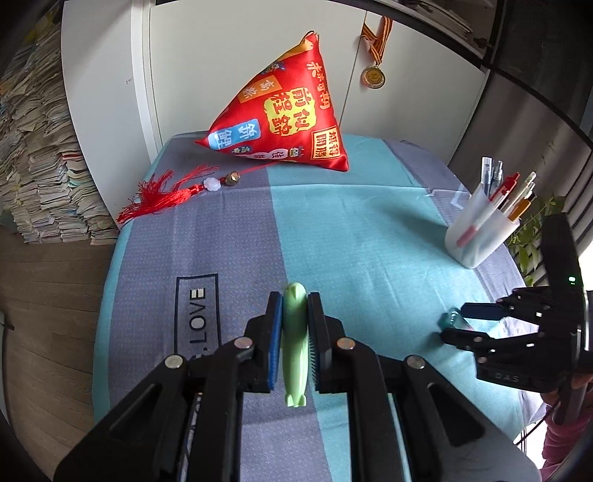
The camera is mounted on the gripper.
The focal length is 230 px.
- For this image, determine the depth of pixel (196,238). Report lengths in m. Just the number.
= 0.216
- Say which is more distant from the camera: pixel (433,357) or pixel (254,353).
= pixel (433,357)
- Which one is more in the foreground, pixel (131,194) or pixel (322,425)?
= pixel (322,425)
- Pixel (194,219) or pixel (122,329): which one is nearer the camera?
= pixel (122,329)
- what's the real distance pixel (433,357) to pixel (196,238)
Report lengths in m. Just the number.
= 0.262
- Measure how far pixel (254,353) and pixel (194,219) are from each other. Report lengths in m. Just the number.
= 0.193
